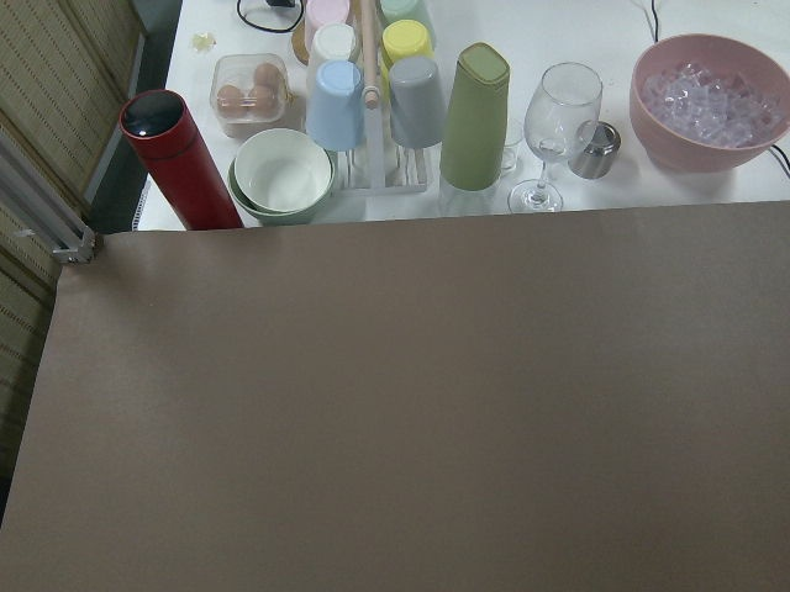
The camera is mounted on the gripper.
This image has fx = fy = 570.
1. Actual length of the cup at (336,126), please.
102 mm
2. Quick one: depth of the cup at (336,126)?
665 mm
